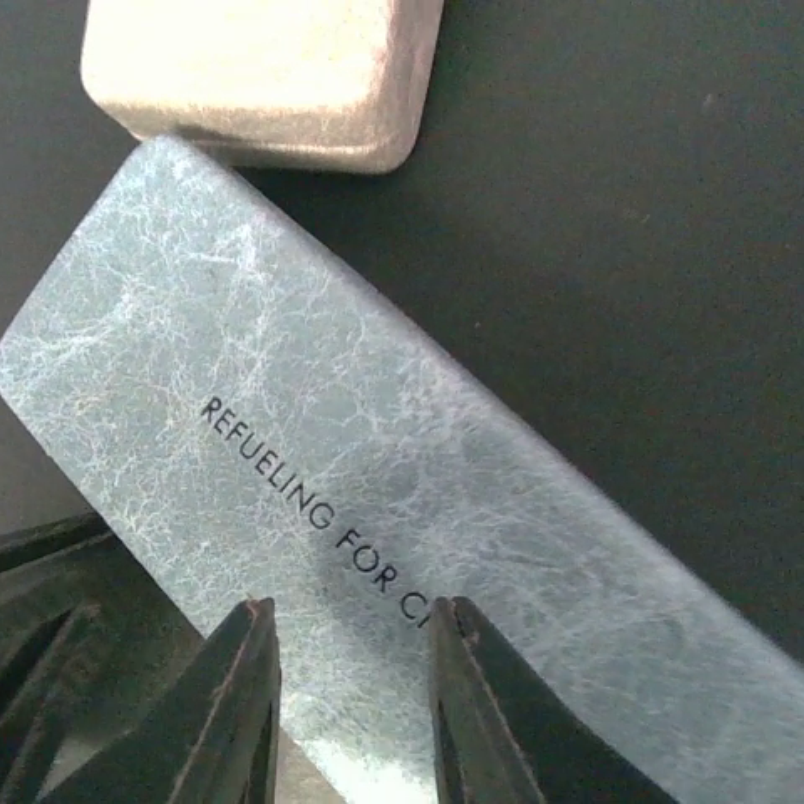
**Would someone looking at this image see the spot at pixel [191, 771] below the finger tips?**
yes

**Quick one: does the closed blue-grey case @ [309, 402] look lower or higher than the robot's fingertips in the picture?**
higher

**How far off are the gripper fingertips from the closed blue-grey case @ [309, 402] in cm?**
about 4 cm

